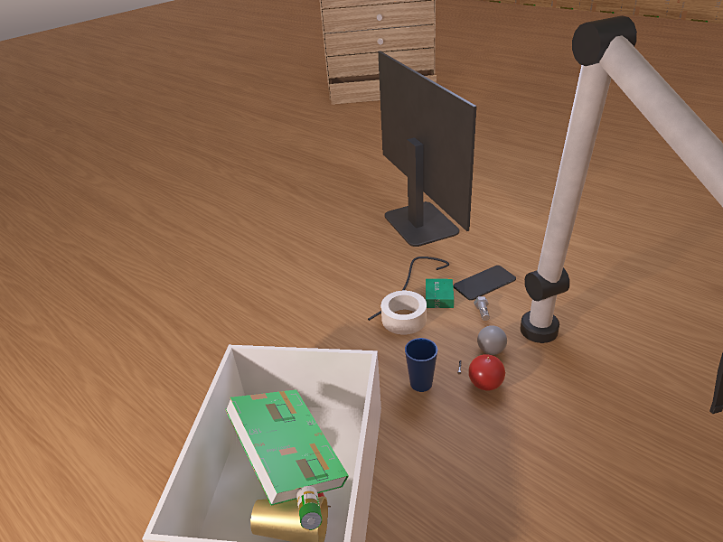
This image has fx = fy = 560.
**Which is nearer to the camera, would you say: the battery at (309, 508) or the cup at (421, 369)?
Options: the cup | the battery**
the battery

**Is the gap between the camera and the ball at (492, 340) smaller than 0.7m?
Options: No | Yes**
No

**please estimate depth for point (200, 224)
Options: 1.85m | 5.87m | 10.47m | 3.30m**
1.85m

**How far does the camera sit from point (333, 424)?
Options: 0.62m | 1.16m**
1.16m

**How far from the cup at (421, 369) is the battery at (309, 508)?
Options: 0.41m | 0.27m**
0.41m

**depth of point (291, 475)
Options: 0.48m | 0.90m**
0.90m

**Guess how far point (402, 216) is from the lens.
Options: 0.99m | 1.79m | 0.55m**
1.79m

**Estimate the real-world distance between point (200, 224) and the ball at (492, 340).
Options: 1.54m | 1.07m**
1.07m

